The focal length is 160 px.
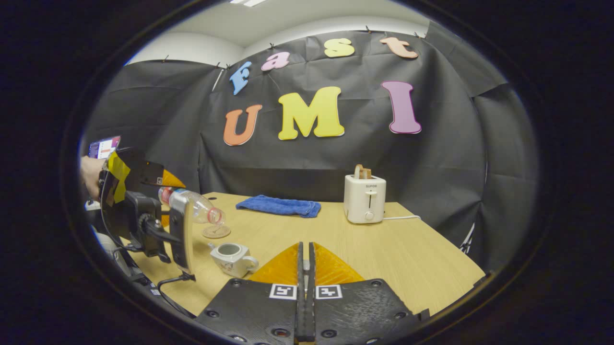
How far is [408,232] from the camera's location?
0.355 metres

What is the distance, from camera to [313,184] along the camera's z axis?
2.412 feet

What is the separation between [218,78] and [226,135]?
0.841m

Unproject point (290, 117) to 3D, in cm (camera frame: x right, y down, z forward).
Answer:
(-9.7, -36.0, 75.7)

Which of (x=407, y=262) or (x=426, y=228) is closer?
(x=407, y=262)

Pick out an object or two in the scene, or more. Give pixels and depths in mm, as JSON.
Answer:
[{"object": "bench", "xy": [383, 248], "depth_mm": 296}, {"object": "toaster", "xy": [364, 199], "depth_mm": 446}, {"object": "teapot", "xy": [233, 258], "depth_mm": 191}, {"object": "blue cloth", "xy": [280, 206], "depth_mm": 627}]

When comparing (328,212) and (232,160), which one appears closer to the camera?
(328,212)

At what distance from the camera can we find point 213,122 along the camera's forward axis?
3.153ft

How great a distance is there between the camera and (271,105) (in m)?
0.803

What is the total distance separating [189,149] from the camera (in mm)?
900

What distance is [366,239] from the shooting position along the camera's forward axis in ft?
1.177

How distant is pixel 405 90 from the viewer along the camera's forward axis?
1.604 feet

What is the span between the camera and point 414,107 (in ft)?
1.603

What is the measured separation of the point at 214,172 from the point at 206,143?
0.267m

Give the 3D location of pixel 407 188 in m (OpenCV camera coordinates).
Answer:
(0.450, 0.063, 0.584)

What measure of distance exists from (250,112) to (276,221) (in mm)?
782

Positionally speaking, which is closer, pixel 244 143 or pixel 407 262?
pixel 407 262

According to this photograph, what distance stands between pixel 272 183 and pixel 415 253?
0.730m
